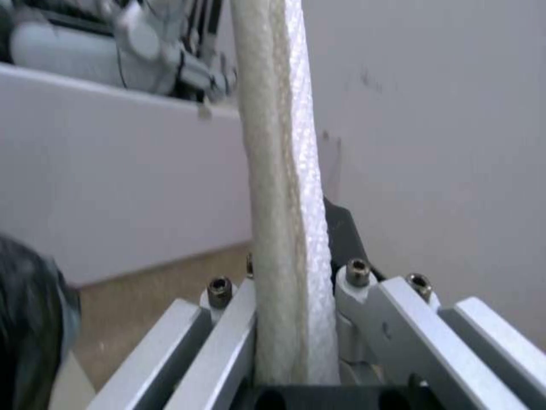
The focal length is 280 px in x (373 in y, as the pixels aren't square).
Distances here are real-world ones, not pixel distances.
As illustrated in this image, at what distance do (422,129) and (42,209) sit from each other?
131.3 centimetres

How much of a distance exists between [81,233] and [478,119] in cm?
135.3

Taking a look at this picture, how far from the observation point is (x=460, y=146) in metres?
1.098

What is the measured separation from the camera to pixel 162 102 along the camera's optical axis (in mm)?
694

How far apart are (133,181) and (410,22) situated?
1.216m

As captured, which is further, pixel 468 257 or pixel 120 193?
pixel 468 257

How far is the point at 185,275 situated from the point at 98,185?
35.5 centimetres

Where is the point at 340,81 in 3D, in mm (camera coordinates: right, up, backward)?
(347, 480, -1427)

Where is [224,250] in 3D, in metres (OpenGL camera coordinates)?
(-0.190, -0.135, -1.068)

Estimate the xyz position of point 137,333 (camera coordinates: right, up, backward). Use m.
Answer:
(-0.349, -0.248, -0.702)

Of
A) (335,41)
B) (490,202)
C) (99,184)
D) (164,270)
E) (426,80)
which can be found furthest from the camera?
(335,41)

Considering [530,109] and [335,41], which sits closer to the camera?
[530,109]

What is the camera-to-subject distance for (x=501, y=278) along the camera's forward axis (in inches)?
40.35

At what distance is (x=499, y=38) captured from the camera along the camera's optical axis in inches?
39.69

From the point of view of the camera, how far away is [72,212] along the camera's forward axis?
24.99 inches

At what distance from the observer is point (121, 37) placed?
867 millimetres

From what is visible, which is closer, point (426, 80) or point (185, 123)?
point (185, 123)

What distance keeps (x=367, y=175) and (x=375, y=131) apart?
0.160 metres

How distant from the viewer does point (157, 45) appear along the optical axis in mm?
900

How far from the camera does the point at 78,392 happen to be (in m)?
0.564

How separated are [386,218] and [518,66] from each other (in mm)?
626

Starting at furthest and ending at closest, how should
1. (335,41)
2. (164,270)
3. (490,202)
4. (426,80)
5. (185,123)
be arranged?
(335,41) > (426,80) > (490,202) > (164,270) > (185,123)

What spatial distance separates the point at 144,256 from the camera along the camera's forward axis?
2.682 ft
